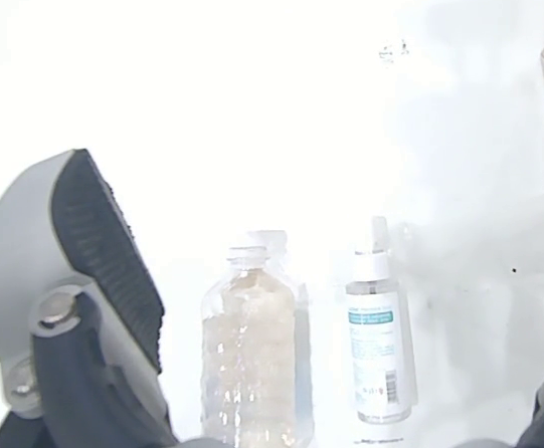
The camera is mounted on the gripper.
> Compute the depth of the small white spray bottle at (378, 333) in camera coordinates.
approx. 33.2 centimetres
> Judging by depth only, is point (531, 102) nearer to the viewer than point (249, 403)?
yes
> Not the pixel distance, the real one: how far is point (228, 339) from the small white spray bottle at (378, 333)?
approx. 12.1 centimetres
> Point (228, 339) — depth?
approx. 39.0 centimetres
> Is point (120, 171) less than 26 centimetres from the camera?
no
> depth of point (510, 389)
approx. 34.3 centimetres
